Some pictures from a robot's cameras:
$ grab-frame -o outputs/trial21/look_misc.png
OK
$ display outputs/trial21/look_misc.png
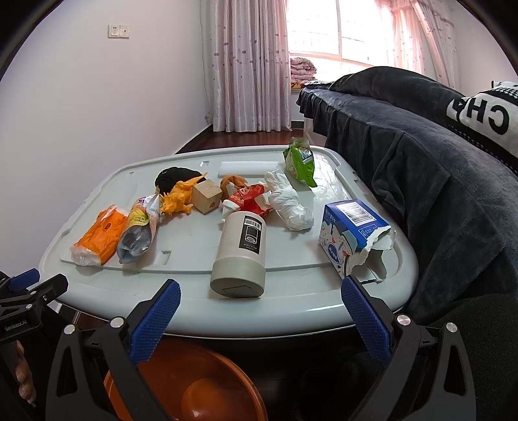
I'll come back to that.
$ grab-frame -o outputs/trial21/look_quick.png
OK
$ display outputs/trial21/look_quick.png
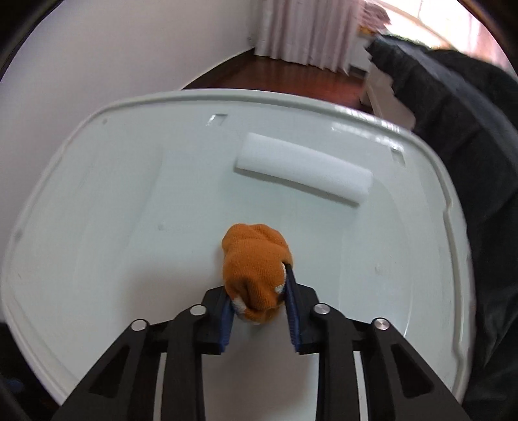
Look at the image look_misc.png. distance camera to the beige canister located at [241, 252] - 6.7 inches
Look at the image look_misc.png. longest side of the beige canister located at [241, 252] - 3.4 inches
